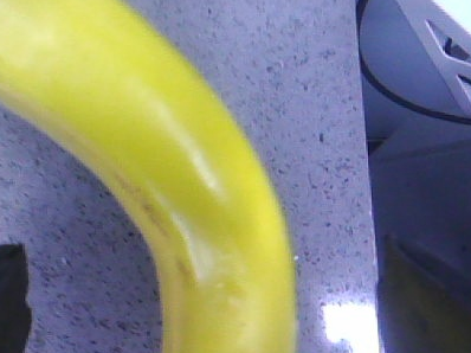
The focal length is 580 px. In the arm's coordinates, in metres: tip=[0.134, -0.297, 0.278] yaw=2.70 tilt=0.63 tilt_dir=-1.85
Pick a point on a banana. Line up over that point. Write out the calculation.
Banana: at (176, 192)
Spot straight below the gripper: (209, 308)
Gap right in the image ≈ -0.007 m
Gap up in the image ≈ 0.027 m
Image right, in the arm's axes = (cos(yaw), sin(yaw)) = (cos(2.70), sin(2.70)) = (-0.904, 0.427)
Image up, in the arm's axes = (-sin(yaw), cos(yaw)) = (-0.427, -0.904)
Move = gap right × image right + gap up × image up = -0.007 × (-0.904, 0.427) + 0.027 × (-0.427, -0.904) = (-0.005, -0.027) m
Goal = tip + move = (0.134, -0.297) + (-0.005, -0.027) = (0.129, -0.324) m
Distance to move = √((-0.005)² + (-0.027)²) = 0.027 m
Lined up already (within 0.02 m)? 0.027 ≥ 0.02, so no
